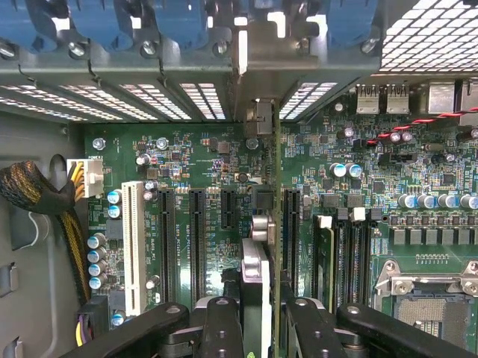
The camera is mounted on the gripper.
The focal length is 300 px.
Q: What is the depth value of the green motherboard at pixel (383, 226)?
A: 19.5 cm.
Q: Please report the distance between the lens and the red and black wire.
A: 17.3 cm.
